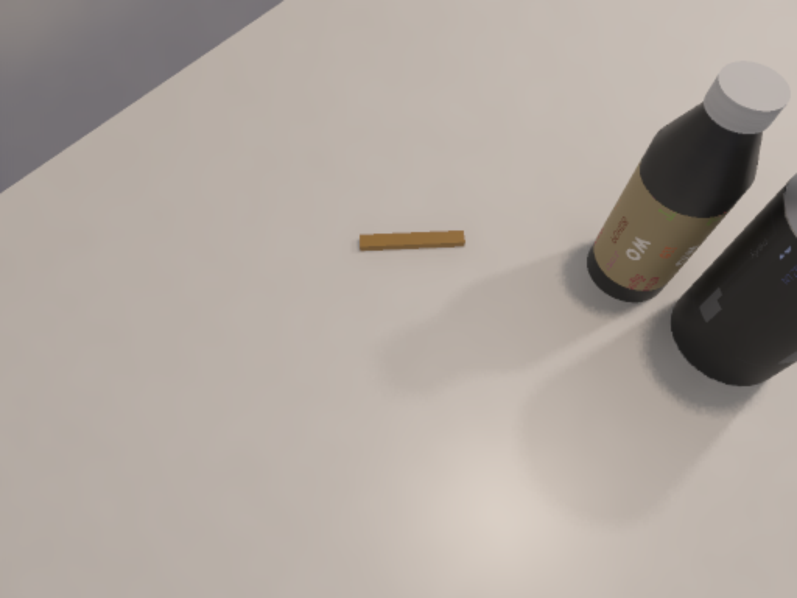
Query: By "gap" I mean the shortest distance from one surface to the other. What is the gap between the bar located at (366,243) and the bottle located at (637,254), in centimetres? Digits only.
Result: 8
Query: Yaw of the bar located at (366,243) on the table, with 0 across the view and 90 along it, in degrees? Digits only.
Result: 4
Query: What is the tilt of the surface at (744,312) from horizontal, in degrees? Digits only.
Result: 90
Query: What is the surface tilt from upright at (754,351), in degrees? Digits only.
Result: 0
